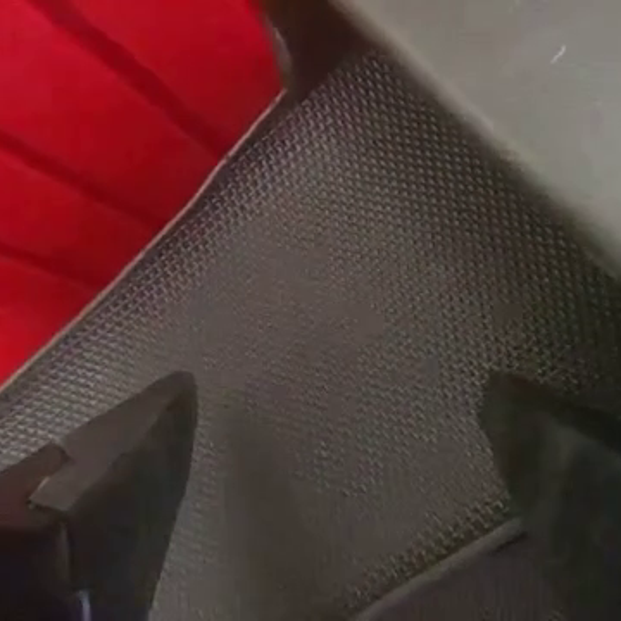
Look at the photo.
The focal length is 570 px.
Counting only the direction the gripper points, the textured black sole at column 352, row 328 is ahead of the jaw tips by 1.2 cm.
